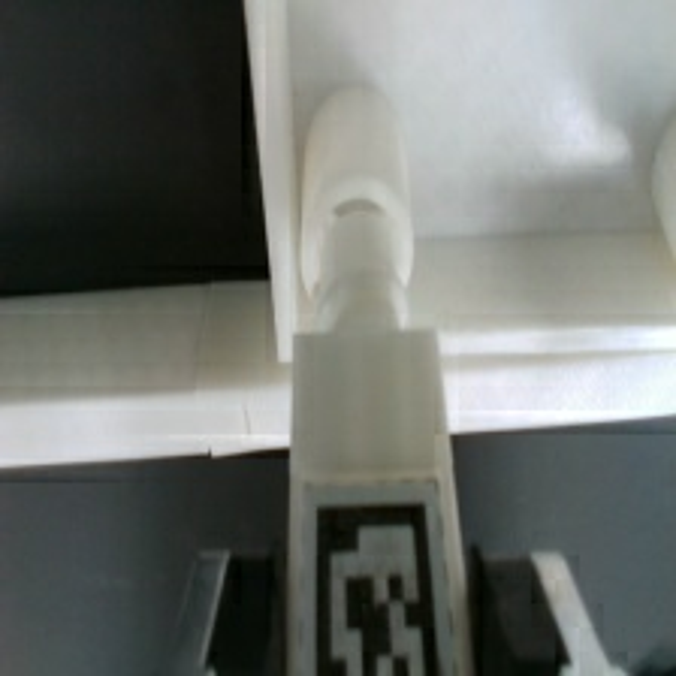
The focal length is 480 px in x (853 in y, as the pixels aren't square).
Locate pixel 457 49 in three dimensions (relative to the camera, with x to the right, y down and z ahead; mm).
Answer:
(35, -48, 145)

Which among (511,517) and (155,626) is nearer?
(511,517)

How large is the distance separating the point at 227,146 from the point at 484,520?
18.1 centimetres

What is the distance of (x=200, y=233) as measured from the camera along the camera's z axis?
0.568ft

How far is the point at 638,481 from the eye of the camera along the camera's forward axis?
9.79 inches

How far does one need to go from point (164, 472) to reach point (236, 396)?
94mm

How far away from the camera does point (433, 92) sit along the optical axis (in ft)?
0.49

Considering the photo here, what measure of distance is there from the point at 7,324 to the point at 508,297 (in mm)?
183

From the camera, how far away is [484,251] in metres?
0.17

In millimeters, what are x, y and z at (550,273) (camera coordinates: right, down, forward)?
(72, -12, 165)

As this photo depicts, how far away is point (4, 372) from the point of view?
0.17 m

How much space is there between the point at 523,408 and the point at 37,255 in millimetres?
180

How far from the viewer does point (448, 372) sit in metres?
0.16

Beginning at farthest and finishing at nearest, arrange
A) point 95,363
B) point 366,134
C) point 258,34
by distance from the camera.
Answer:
point 95,363, point 366,134, point 258,34

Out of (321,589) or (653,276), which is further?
(653,276)

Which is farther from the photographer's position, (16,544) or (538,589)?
(16,544)

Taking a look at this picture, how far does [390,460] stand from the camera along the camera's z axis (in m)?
0.08

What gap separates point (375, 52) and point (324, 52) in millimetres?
16

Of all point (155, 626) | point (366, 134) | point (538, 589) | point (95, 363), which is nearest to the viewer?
point (538, 589)

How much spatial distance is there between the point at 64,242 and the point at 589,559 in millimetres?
285

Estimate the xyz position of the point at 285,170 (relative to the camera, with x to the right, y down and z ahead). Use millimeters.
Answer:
(-16, -26, 135)

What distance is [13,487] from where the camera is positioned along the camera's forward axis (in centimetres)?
24.2

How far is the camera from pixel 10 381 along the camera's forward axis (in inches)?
6.70
